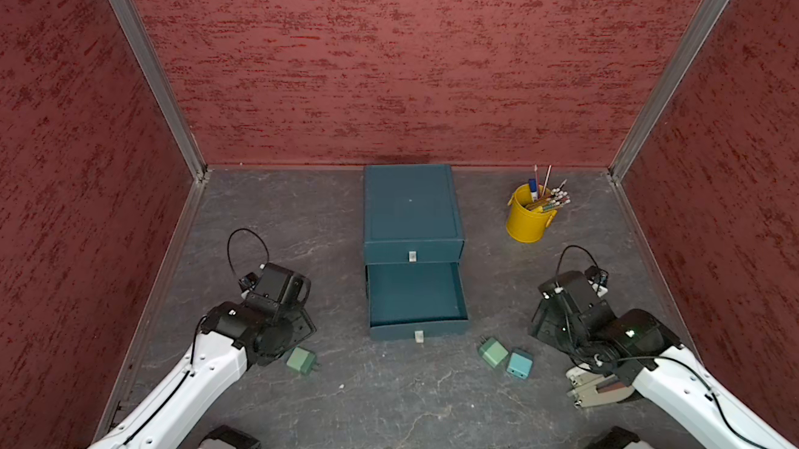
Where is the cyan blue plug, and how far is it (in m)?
(520, 365), 0.867 m
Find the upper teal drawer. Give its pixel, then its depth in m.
(388, 251), 0.828 m
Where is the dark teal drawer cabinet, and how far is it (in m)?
(417, 255), 0.831 m
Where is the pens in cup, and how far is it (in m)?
(550, 197), 0.951 m
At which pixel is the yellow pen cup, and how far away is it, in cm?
(526, 225), 103.9 cm
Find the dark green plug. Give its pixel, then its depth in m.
(300, 359), 0.868 m
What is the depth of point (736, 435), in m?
0.441
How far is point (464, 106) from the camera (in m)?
1.113
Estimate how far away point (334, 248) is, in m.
1.077
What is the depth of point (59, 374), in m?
0.740
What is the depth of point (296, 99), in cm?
109.5
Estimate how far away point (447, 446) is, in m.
0.792
